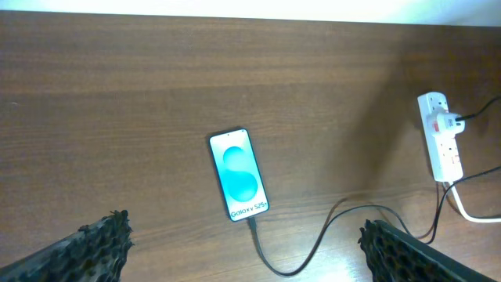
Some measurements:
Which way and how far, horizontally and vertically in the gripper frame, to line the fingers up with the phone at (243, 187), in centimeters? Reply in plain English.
Go 1.4 centimeters to the left and 20.6 centimeters down.

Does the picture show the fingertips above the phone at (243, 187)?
No.

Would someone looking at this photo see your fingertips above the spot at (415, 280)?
Yes.

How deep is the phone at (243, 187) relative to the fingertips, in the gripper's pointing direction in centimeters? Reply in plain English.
Approx. 30.8 centimeters.

